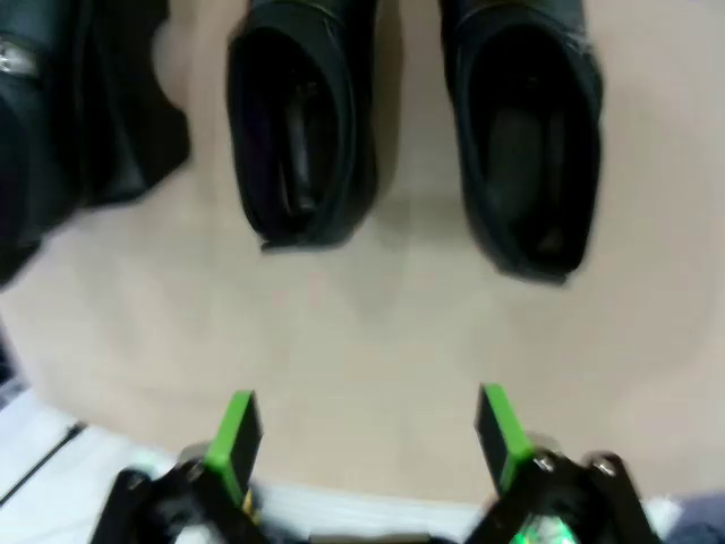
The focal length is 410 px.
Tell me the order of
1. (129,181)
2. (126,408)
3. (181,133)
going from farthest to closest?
(126,408)
(181,133)
(129,181)

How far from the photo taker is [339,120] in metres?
0.18

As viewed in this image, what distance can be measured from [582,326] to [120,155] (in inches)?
13.83

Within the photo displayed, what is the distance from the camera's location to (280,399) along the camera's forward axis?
38.0cm

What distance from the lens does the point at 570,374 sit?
29.3 cm

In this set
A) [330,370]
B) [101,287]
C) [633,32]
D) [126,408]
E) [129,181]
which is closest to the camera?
[633,32]

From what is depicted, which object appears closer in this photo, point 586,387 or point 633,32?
point 633,32

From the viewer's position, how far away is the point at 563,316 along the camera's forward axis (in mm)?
277

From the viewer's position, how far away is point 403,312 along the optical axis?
1.014 ft

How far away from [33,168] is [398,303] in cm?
26.7

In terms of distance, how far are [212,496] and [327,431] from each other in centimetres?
30.7

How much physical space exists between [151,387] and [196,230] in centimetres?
22.7

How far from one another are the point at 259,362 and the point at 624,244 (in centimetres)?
31.8

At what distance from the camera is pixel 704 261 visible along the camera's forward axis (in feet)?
0.75

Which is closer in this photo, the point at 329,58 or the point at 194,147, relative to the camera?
the point at 329,58

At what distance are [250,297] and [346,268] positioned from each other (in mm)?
92

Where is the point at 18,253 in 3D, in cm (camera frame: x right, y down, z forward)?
(-30.4, -2.4, 27.5)

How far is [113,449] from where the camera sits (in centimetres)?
85.3

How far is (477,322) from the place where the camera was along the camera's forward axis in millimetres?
296

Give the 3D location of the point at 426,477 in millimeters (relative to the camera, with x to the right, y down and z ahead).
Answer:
(65, 196, 376)

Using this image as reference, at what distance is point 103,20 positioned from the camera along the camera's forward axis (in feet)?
0.63

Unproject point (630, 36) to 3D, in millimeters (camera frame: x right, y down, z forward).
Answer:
(172, -155, 189)

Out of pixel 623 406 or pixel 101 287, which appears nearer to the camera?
pixel 623 406
